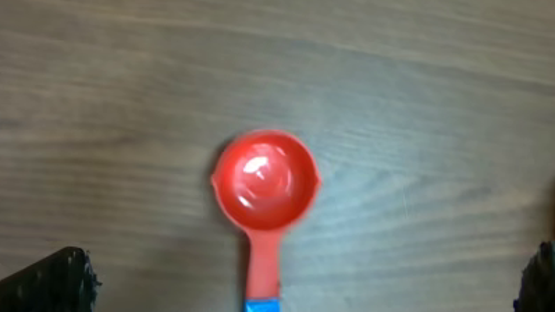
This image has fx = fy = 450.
- After going 20 centimeters forward, am I still short of the thin blue handle at (x=262, y=309)?
= no
- Can you tell me the distance from the gripper's fingers to the scoop at (x=264, y=180)? (in cm) Leave out the unit.
= 20.3
- How big is the sideways gap from the hand to the thin blue handle at (x=262, y=309), and which way? (in cm) Leave out the unit. Positive means right.
= -3.2
